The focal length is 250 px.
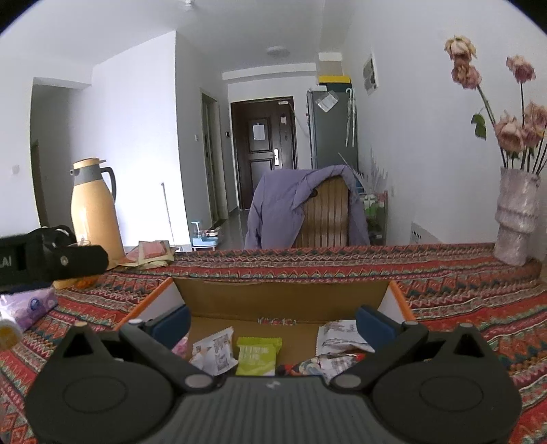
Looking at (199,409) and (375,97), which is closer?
(199,409)

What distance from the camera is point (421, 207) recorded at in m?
1.282

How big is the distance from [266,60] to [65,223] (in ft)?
13.512

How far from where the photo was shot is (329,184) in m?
1.136

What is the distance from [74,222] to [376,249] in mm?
813

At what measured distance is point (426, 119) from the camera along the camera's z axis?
1.042 meters

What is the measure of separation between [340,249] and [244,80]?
4597 mm

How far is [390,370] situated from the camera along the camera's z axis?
0.200ft

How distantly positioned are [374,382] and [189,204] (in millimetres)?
3016

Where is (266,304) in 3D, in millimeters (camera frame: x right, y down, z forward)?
(-11, 84, 361)

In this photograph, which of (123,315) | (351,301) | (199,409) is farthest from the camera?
(123,315)

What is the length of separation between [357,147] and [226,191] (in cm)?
228.8

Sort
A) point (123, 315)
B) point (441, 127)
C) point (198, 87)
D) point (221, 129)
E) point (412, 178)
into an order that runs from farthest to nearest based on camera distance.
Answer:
point (221, 129)
point (198, 87)
point (412, 178)
point (441, 127)
point (123, 315)

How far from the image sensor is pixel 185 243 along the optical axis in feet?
9.343

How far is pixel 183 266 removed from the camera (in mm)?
592

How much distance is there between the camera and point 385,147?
1804mm

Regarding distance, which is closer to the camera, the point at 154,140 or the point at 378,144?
the point at 378,144

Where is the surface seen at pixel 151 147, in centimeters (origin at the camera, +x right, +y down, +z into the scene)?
(-139.4, -112.4, 249.1)

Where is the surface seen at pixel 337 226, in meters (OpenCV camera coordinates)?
(0.291, -0.092, 1.155)

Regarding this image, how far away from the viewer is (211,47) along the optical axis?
8.662ft

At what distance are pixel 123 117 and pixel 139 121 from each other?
27.0 centimetres

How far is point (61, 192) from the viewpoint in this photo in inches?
107.37
